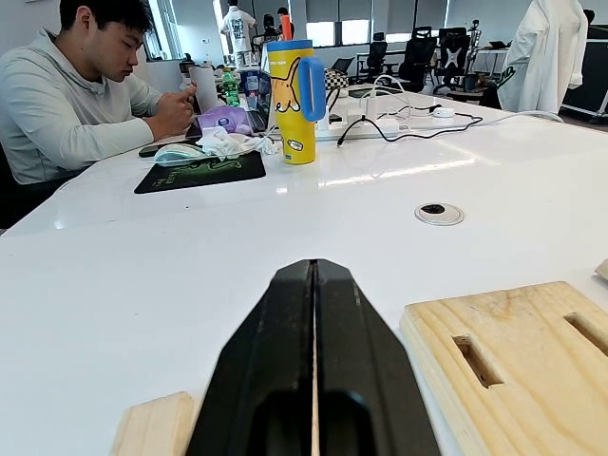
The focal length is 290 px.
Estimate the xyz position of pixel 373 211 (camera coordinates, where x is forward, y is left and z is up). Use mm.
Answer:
(397, -88, 52)

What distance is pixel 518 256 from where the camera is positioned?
29.5 centimetres

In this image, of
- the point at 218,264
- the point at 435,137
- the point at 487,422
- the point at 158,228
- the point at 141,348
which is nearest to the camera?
the point at 487,422

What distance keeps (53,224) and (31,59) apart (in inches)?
24.89

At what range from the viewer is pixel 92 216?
45.3cm

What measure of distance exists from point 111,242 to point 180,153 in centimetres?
32.8

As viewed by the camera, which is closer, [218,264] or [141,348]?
[141,348]

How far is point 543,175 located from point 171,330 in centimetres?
56.9

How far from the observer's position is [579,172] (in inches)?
18.16

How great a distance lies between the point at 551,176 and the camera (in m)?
0.455

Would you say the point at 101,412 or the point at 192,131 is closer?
the point at 101,412

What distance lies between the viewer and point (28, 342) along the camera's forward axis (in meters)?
0.244

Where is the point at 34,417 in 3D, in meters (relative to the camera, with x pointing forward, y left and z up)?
(0.189, 0.185, -0.113)

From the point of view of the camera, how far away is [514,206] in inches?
15.06

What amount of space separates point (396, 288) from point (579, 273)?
172 mm

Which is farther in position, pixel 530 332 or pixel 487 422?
pixel 530 332

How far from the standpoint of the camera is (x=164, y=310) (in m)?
0.266

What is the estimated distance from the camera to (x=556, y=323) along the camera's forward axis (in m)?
0.193

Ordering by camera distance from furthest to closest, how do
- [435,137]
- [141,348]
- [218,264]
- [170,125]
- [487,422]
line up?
[170,125]
[435,137]
[218,264]
[141,348]
[487,422]

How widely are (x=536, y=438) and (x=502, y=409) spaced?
0.057ft

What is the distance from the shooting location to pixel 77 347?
0.778 ft

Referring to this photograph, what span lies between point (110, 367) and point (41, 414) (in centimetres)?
4.7

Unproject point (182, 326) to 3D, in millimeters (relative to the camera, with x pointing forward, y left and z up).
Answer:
(249, 110, -67)
